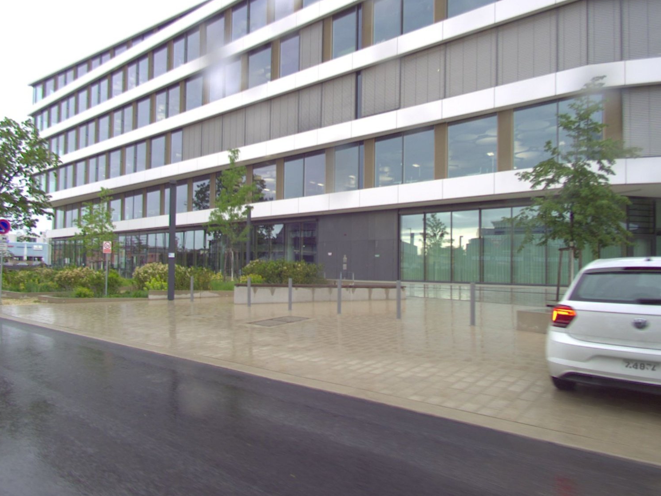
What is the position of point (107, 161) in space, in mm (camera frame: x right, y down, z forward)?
(-24414, -9186, 47088)

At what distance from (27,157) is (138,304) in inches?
1029

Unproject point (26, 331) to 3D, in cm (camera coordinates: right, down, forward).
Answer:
(-704, 187, 980)

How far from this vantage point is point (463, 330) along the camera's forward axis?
9179 mm

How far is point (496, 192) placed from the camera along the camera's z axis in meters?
22.6

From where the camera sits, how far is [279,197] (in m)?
32.7

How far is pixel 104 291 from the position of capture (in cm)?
1850

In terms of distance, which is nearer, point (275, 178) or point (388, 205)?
point (388, 205)

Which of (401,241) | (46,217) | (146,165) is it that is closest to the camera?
(401,241)

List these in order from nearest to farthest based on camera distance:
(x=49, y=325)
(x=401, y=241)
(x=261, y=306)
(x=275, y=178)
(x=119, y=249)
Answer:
(x=49, y=325), (x=261, y=306), (x=119, y=249), (x=401, y=241), (x=275, y=178)

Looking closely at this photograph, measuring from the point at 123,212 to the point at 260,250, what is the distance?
1663 cm

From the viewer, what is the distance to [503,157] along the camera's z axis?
2300 cm

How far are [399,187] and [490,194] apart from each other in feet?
16.9

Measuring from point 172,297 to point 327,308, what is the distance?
20.2 ft

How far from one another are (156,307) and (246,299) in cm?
460

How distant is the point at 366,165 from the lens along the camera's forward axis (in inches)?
1103

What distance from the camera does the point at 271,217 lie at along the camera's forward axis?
32418mm

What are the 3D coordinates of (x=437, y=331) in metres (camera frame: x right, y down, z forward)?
(2.15, 1.63, 9.08)

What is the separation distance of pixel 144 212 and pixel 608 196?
41401 millimetres

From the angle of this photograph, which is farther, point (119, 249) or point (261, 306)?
point (119, 249)

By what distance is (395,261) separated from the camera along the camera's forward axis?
2793 cm

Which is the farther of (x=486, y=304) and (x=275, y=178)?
(x=275, y=178)

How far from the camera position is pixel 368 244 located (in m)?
29.0
